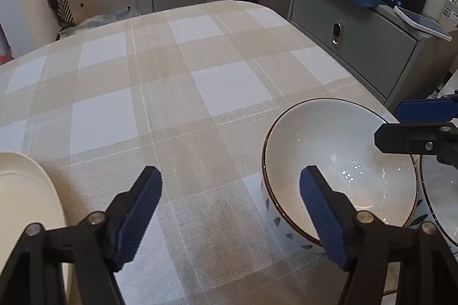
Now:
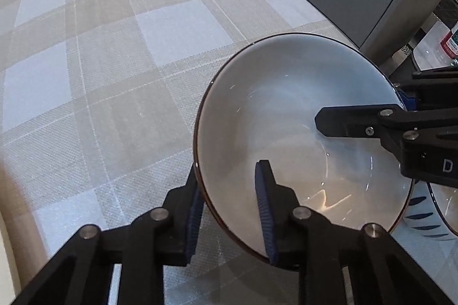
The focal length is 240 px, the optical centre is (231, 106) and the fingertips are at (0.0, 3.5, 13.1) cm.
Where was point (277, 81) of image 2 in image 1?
[315, 134]
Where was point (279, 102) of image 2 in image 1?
[316, 149]
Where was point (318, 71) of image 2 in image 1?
[346, 128]
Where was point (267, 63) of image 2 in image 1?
[308, 119]
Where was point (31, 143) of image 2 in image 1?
[98, 167]
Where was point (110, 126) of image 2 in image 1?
[171, 160]
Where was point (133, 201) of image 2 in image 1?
[188, 217]
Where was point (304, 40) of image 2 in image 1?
[336, 104]
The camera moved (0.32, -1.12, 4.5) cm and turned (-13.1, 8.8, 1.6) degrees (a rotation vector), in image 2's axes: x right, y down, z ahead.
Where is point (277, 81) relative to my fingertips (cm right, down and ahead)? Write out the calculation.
Match in image 1: (315, 134)
Lens distortion: too large to triangulate
Estimated depth ~ 14.3 cm
Right of the camera = (x - centre x) * depth / focal length = (277 - 231) * 14.3 / 240 = 2.7 cm
Down from the camera = (y - centre y) * depth / focal length = (81 - 106) * 14.3 / 240 = -1.5 cm
Offset = (right, down, depth) - fingertips = (2.7, -1.5, 14.3) - (0.0, 3.5, 13.1) = (2.7, -5.0, 1.2) cm
Between the fingers? no
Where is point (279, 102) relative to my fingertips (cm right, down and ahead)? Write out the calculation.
Match in image 1: (316, 149)
Lens distortion: too large to triangulate
Estimated depth ~ 14.5 cm
Right of the camera = (x - centre x) * depth / focal length = (279 - 231) * 14.5 / 240 = 2.9 cm
Down from the camera = (y - centre y) * depth / focal length = (102 - 106) * 14.5 / 240 = -0.2 cm
Offset = (right, down, depth) - fingertips = (2.9, -0.2, 14.5) - (0.0, 3.5, 13.1) = (2.9, -3.7, 1.4) cm
Between the fingers? no
